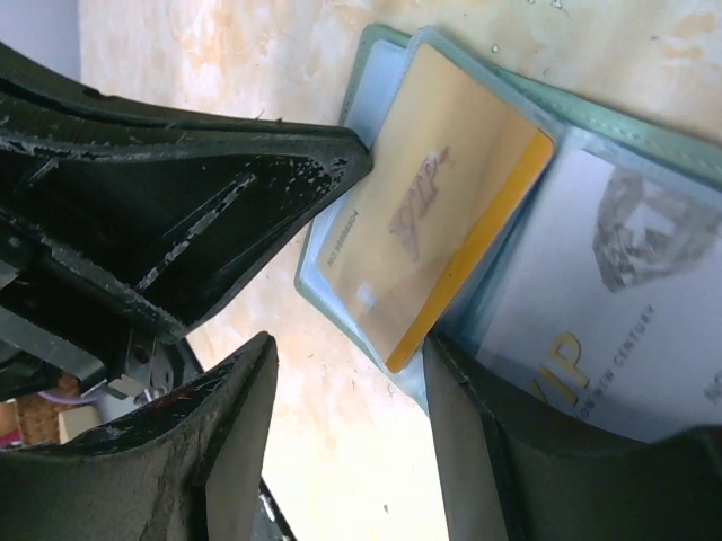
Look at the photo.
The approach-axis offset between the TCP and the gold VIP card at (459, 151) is 0.026 m.
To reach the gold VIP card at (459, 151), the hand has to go right.
